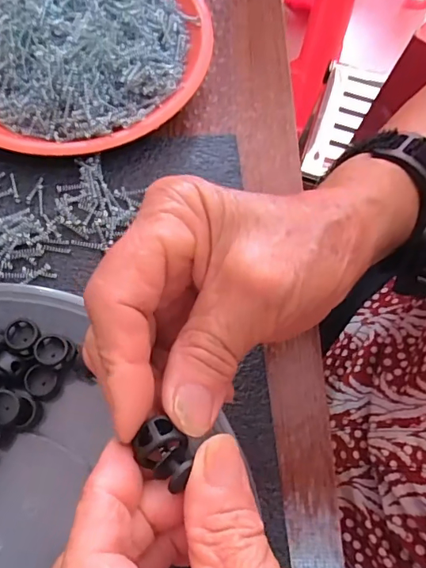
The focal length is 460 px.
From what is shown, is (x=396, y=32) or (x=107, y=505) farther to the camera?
(x=396, y=32)

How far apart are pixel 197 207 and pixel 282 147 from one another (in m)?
0.195

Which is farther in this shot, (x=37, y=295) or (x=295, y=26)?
(x=295, y=26)

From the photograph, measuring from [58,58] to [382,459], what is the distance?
0.311 metres

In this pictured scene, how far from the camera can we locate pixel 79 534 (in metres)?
0.115

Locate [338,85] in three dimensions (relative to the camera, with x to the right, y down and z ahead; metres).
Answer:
(0.163, -0.261, 0.673)

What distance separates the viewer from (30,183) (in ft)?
0.929

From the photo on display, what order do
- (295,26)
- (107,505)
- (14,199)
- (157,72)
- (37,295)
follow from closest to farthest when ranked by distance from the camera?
(107,505), (37,295), (14,199), (157,72), (295,26)

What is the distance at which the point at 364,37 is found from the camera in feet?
3.921

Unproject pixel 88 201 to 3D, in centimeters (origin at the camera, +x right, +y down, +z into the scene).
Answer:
(-7.6, -4.9, 27.8)

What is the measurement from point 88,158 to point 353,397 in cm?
23.2

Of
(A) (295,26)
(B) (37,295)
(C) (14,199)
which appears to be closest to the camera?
(B) (37,295)

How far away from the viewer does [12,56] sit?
0.984 ft

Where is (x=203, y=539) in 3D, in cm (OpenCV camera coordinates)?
(-0.3, 7.4, 12.6)

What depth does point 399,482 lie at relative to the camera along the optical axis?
0.883 ft

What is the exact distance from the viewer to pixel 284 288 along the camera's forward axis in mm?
150

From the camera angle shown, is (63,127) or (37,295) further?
(63,127)

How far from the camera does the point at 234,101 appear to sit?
13.72 inches

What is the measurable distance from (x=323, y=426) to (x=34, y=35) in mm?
295

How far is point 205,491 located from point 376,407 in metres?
0.194

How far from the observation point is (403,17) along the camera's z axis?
119.5 centimetres

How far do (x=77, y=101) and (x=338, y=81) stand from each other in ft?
1.588

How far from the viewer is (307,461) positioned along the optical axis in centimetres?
24.3
